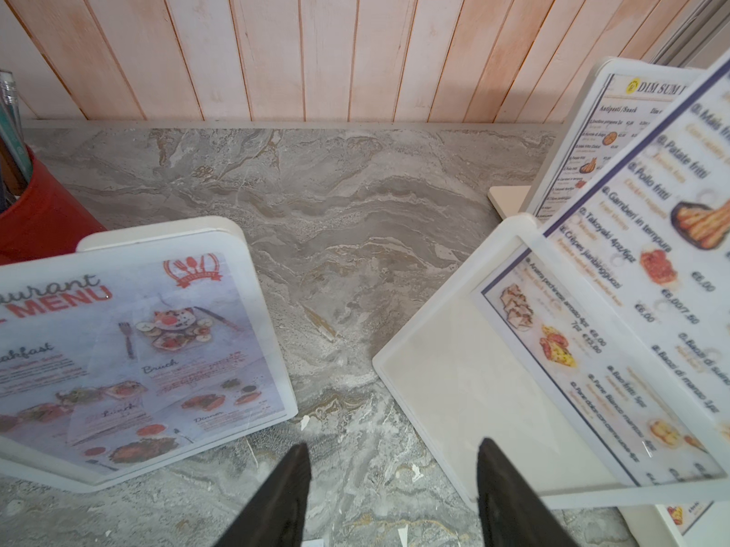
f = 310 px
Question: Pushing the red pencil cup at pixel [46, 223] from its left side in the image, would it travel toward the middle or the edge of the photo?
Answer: The middle

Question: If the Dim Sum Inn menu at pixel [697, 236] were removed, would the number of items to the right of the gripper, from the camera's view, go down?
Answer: Yes

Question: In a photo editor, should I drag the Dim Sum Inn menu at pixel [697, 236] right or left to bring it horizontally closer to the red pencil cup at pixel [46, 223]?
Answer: Left

